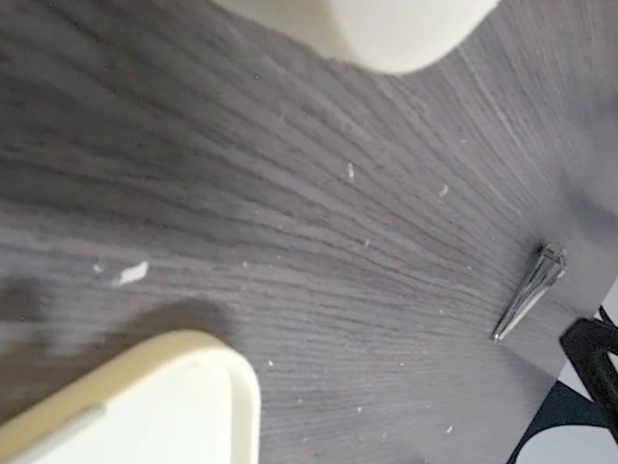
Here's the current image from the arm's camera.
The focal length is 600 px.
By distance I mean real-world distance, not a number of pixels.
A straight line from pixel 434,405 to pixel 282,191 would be 225 mm long.
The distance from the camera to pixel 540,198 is 295 mm.
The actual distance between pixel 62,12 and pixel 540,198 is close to 262 mm.
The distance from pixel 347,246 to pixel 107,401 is 77 mm.
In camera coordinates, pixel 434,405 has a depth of 321 mm.
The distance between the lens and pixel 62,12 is 65 mm.
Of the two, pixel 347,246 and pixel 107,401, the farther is pixel 347,246.
